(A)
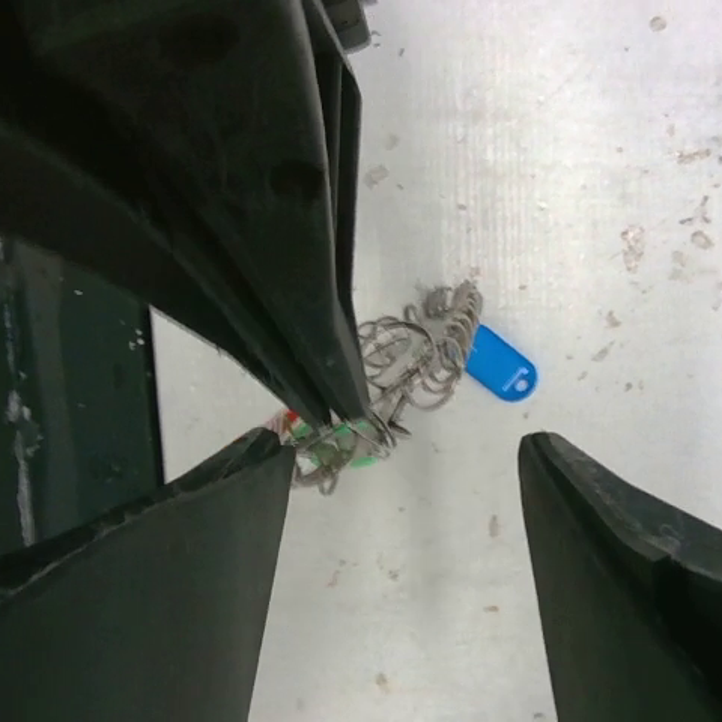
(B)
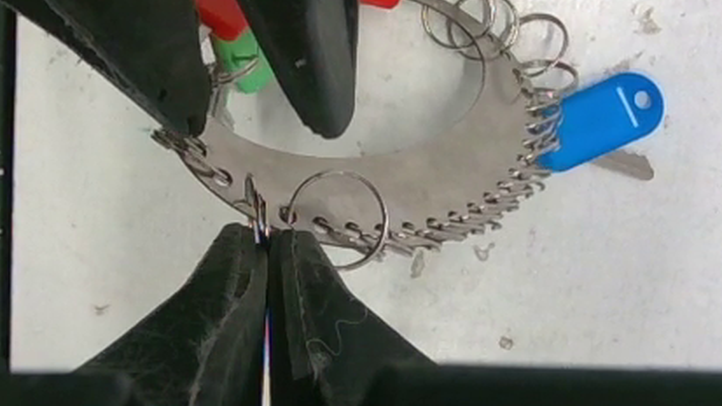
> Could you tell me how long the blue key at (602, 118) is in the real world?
about 3.7 cm
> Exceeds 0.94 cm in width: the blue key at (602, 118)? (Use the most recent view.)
yes
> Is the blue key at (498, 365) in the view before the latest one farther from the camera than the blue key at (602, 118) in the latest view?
yes
